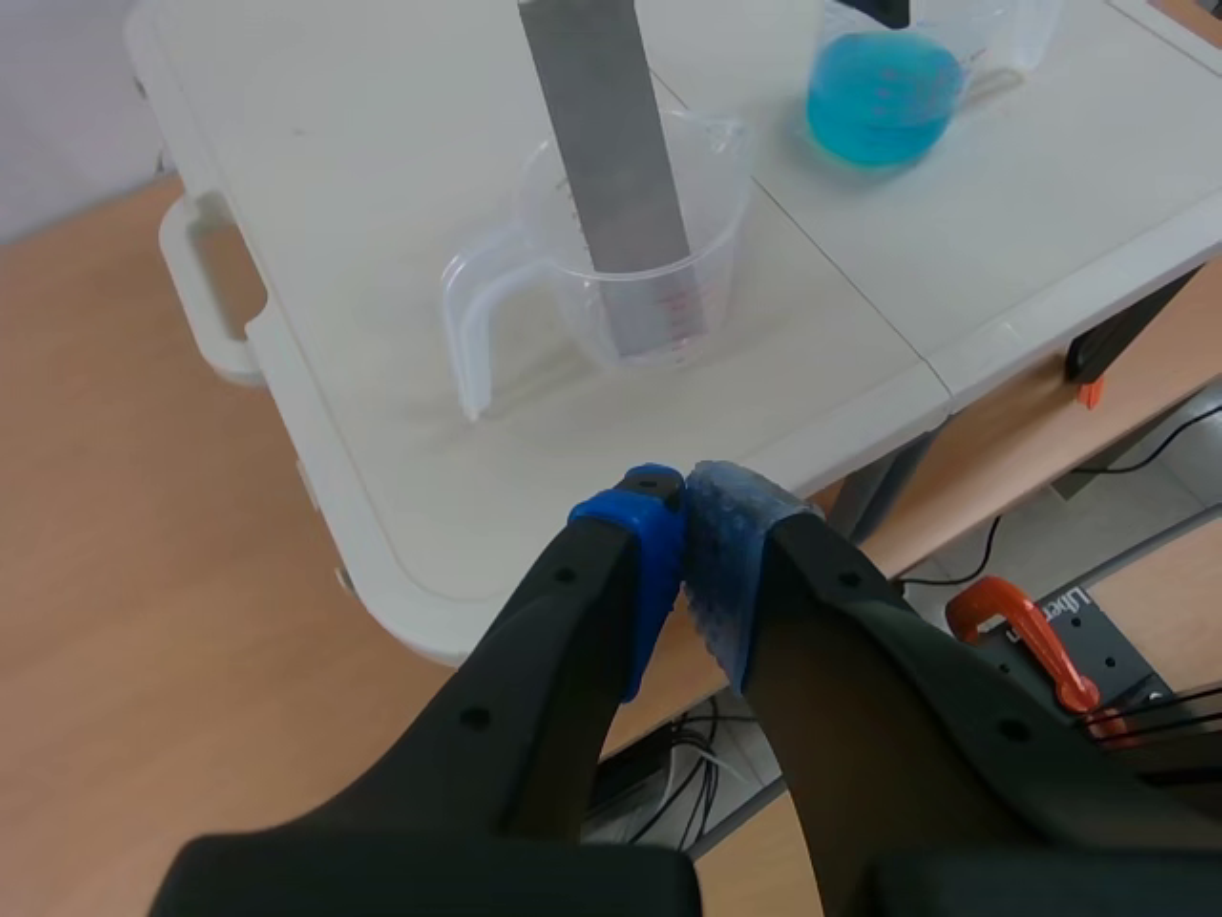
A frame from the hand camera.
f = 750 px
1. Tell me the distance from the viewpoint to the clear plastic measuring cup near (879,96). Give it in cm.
35.9 cm
